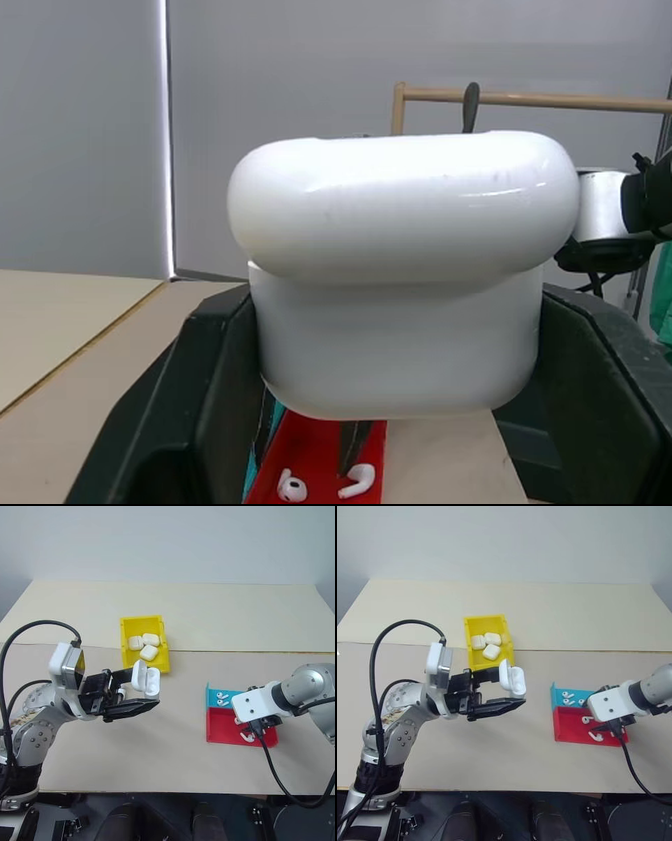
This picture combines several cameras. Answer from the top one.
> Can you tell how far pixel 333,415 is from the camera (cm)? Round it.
9 cm
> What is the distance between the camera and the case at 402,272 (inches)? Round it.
3 in
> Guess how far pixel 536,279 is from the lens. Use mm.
84 mm
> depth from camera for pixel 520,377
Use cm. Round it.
9 cm
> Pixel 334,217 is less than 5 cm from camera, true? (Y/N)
N
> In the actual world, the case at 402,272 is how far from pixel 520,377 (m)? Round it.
0.03 m
